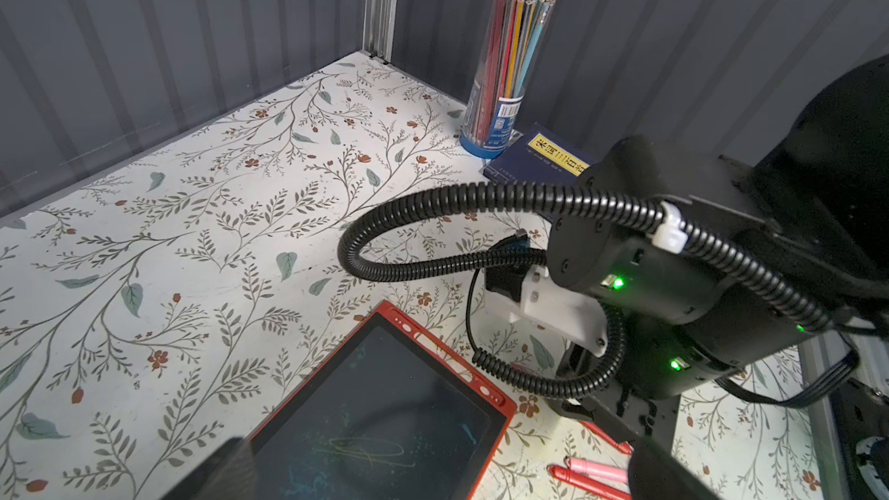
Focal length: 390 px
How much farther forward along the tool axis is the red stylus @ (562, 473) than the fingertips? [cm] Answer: 12.1 cm
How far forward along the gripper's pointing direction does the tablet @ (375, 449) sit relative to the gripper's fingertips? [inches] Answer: 4.7 in
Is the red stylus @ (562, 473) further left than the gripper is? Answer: no
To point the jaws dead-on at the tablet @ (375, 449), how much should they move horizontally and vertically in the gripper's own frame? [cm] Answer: left: 4.4 cm, down: 16.2 cm
